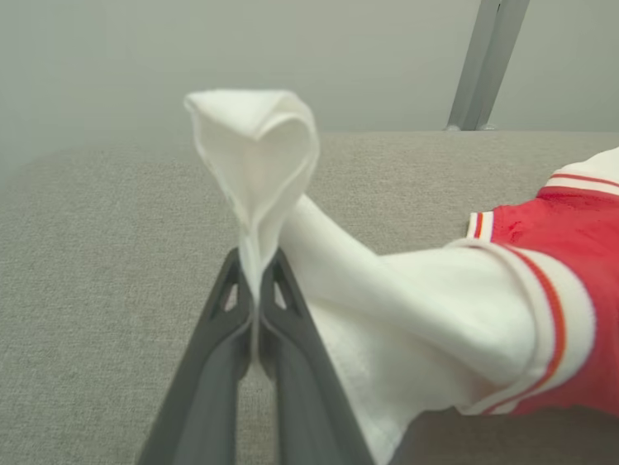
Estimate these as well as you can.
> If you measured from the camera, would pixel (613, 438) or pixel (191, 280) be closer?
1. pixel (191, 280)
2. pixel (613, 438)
2
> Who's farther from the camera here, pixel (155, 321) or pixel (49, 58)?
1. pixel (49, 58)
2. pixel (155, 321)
1
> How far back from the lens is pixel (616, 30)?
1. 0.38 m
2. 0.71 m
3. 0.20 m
2
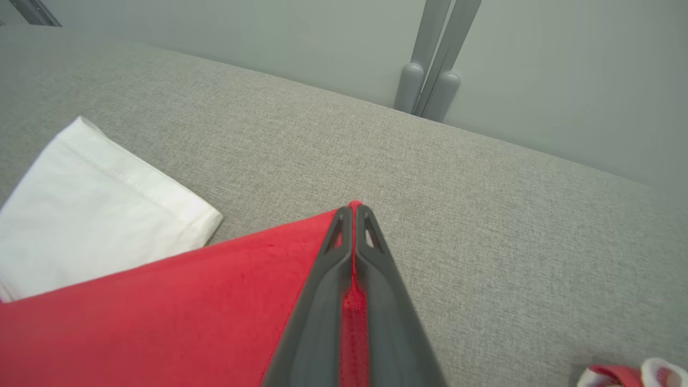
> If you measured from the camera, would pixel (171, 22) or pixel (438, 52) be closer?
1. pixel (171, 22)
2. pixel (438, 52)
2
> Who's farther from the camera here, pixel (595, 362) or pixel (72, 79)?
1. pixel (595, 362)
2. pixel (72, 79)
2
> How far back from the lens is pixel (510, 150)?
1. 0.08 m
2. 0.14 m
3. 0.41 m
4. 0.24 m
4
